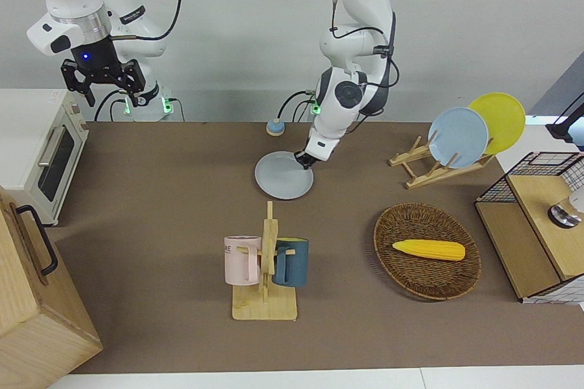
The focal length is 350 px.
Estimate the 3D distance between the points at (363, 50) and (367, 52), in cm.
2.3
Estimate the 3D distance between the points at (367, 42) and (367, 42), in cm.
0.2
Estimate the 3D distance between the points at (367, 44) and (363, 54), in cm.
4.3
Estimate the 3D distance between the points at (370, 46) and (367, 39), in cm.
2.7
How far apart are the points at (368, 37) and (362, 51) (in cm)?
4.6
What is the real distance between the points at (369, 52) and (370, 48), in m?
0.017
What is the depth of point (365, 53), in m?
1.188
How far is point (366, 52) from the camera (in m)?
1.185
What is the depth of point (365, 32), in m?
1.142
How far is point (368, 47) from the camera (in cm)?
116.5
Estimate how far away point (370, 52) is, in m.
1.189
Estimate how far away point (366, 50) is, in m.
1.173
